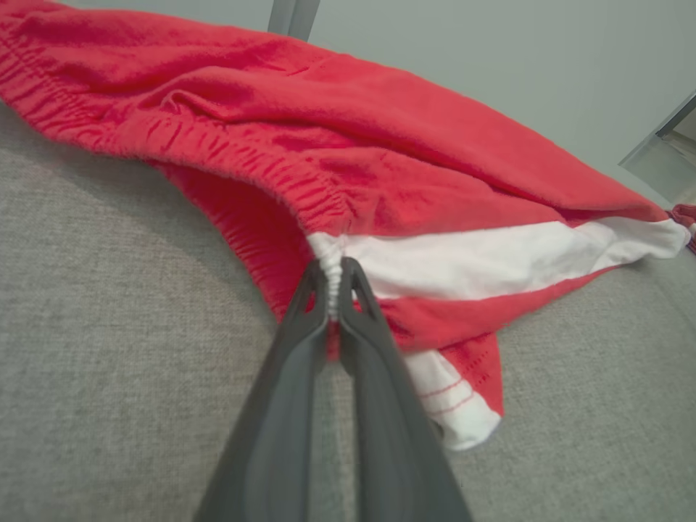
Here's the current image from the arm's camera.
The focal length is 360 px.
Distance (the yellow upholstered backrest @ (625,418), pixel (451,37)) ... not in this picture
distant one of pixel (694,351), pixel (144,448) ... pixel (694,351)
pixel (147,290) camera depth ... 10.5 cm
